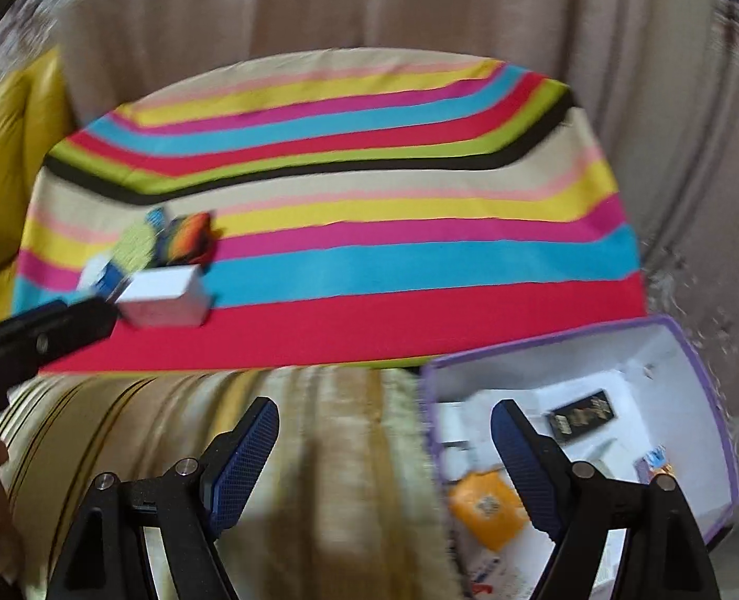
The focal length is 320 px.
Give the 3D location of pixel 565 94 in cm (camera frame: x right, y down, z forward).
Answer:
(27.7, -30.2, 33.0)

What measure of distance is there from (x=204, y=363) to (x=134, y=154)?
502 millimetres

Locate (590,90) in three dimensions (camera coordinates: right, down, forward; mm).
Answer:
(424, -422, 419)

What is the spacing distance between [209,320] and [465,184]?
0.359 meters

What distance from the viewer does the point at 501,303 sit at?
0.895ft

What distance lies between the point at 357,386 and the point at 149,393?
0.473 ft

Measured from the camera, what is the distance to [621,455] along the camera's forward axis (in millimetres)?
222

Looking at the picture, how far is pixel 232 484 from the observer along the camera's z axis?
7.2 cm

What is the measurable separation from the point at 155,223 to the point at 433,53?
61.1cm

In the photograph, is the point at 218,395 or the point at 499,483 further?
the point at 499,483

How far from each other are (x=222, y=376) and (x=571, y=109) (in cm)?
51.5

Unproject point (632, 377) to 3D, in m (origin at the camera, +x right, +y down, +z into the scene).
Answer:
(0.338, 0.096, 0.303)

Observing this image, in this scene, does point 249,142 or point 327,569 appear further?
point 249,142

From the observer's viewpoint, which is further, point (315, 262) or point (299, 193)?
point (299, 193)

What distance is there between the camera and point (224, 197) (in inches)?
16.08

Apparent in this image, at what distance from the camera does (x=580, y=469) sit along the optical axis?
6.4 centimetres

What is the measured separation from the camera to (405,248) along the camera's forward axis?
0.320 metres

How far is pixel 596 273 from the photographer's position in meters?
0.299

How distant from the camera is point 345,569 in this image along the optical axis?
0.097 meters

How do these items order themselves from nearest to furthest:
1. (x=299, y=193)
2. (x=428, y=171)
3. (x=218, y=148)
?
(x=299, y=193) < (x=428, y=171) < (x=218, y=148)

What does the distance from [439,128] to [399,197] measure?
235 mm

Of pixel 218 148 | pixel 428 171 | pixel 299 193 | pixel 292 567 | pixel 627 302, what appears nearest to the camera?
pixel 292 567

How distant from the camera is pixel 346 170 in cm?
43.8
